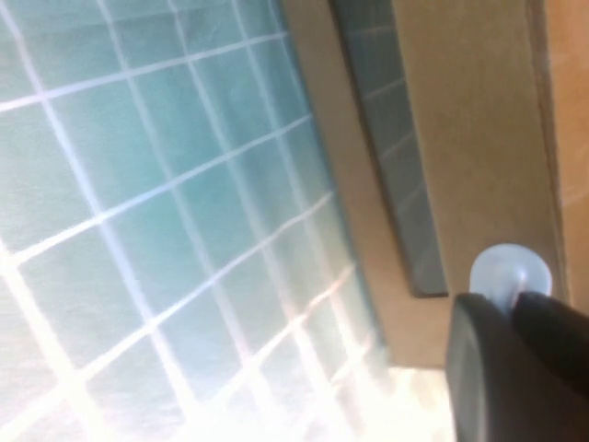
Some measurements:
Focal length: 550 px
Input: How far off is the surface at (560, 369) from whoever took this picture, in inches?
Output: 3.4 inches
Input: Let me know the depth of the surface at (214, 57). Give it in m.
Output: 0.276 meters
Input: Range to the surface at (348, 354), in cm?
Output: 33.7 centimeters
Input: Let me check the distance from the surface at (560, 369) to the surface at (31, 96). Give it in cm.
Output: 19.0 centimeters
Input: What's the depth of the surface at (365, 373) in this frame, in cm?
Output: 34.8 centimeters
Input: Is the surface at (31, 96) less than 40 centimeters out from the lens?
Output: yep
